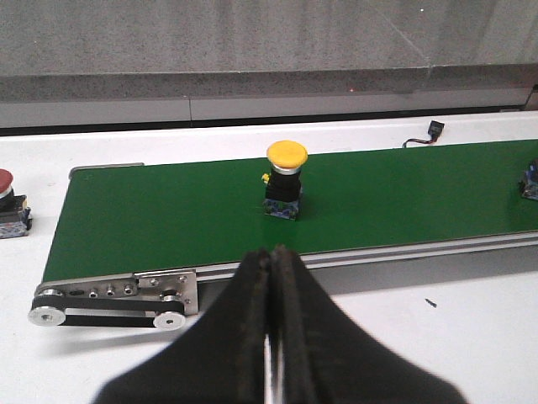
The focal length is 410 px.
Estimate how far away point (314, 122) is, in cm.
68.0
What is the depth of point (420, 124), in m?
0.690
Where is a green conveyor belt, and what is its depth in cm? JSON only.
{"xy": [131, 219], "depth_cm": 40.6}
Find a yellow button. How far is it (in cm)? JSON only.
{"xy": [284, 153], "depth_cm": 37.9}
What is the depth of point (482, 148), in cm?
52.0
